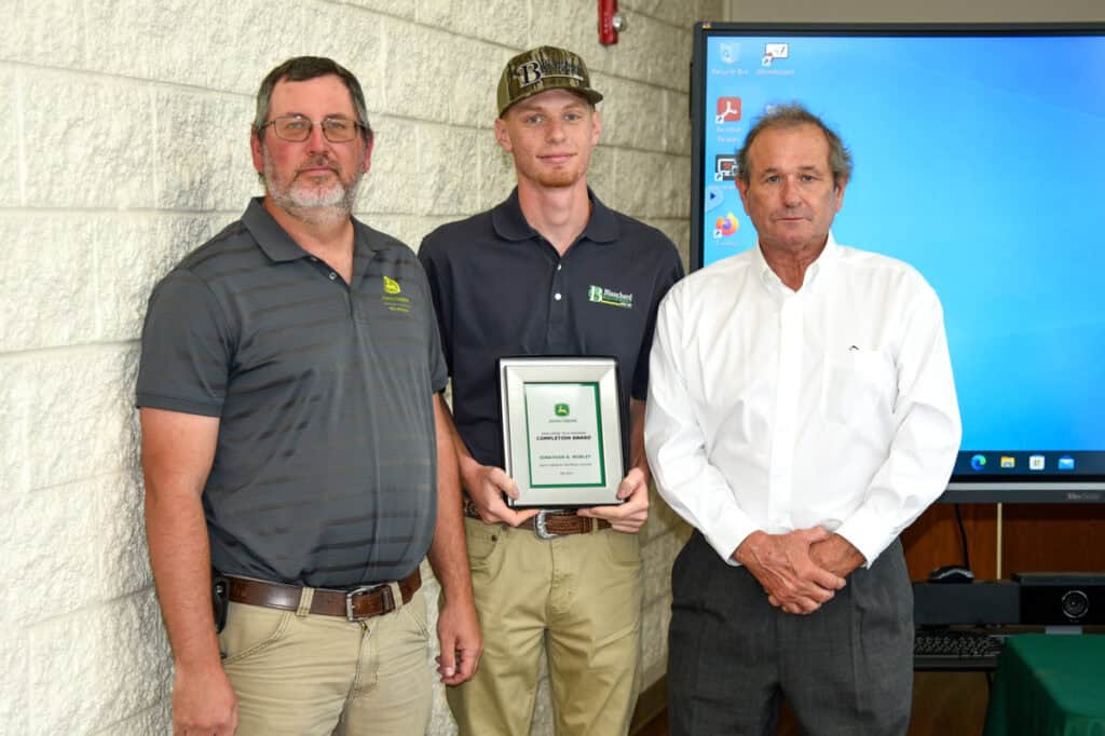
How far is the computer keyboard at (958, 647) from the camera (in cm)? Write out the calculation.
Endpoints: (913, 649), (1000, 649)
True size: about 21.1 cm
Size in the image = 1000 - 913 = 87 px
Focal length: about 1170 px
Distance = focal length * true size / size in the image = 1170 * 21.1 / 87 = 283.8 cm
